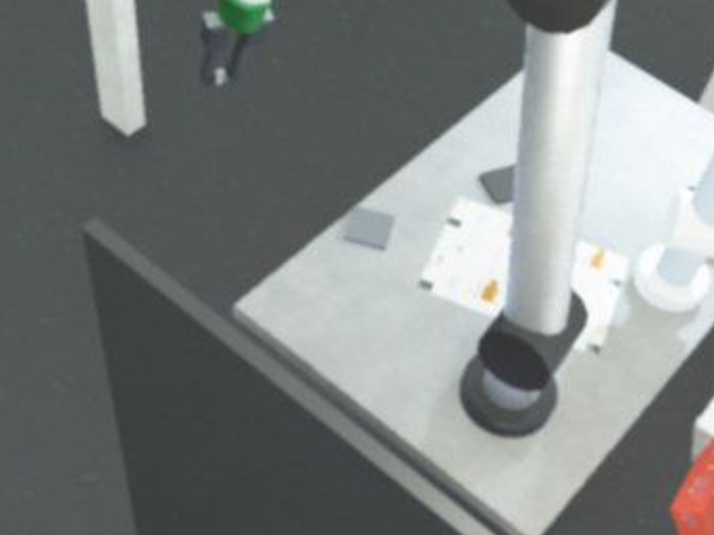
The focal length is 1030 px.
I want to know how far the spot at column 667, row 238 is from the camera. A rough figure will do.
5 feet

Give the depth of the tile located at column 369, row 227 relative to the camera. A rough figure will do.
5 feet

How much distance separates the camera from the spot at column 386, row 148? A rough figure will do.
9 feet

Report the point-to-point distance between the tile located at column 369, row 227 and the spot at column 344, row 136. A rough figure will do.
4 feet

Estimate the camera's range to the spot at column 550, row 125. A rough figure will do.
4 feet

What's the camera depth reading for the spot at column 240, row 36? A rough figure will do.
4 feet

